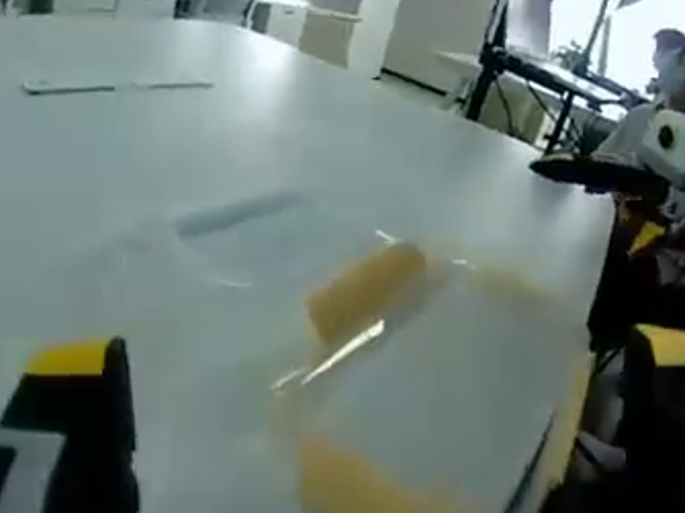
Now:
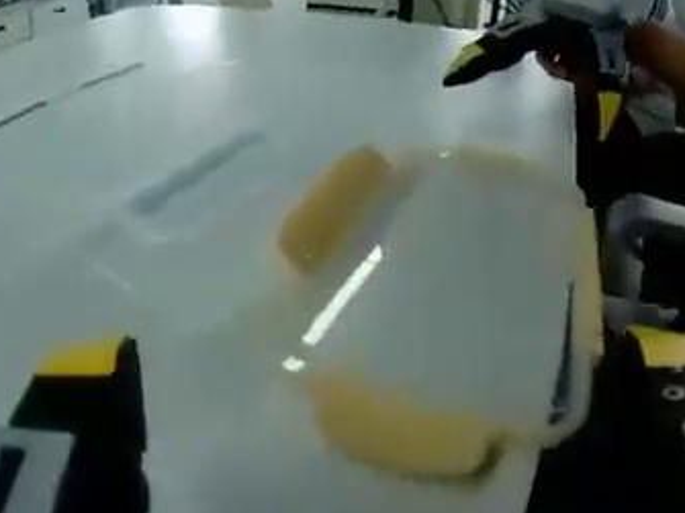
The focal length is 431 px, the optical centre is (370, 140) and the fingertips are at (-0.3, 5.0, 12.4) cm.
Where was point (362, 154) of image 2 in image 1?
[406, 250]
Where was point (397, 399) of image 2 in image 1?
[372, 474]
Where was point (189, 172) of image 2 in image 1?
[235, 212]
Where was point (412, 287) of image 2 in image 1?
[415, 381]
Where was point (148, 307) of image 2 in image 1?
[162, 328]
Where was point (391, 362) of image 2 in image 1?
[376, 442]
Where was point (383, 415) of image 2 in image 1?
[356, 485]
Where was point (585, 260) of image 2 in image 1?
[573, 396]
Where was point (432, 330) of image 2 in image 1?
[420, 423]
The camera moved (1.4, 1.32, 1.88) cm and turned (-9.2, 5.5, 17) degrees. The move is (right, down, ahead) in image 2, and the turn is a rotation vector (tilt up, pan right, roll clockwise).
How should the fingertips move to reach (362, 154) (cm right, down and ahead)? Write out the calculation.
Match in image 1: (406, 250)
Lens distortion: small
Without the rotation = (406, 250) rotated by (9.2, -5.5, -17) degrees = (384, 170)
Parallax in x = 384 - 362 = 22 px
Pixels from centre = 384 - 370 = 14 px
Depth = (focal length × move right - pixels from centre × move ahead) / parallax = (431 × 1.4 - 14 × 1.88) / 22 = (603.4 - 26.32) / 22 = 577.08 / 22 = 26.2 cm
Right of the camera = (x - centre x) × depth / focal length = (362 - 370) × 26.2 / 431 = -0.5 cm
Down from the camera = (y - centre y) × depth / focal length = (154 - 140) × 26.2 / 431 = 0.9 cm
From the fingertips = (right, down, depth) - fingertips = (-0.5, 0.9, 26.2) - (-0.3, 5.0, 12.4) = (-0.2, -4.1, 13.8) cm
Would closing now pinch that exact spot? no
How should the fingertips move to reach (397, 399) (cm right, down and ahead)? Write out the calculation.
Match in image 1: (372, 474)
Lens distortion: too large to triangulate
Estimated depth ≈ 14.9 cm
Right of the camera ≈ 1.1 cm
Down from the camera ≈ 10.3 cm
From the fingertips = (right, down, depth) - fingertips = (1.1, 10.3, 14.9) - (-0.3, 5.0, 12.4) = (1.4, 5.3, 2.5) cm
Would closing now pinch that exact spot? no
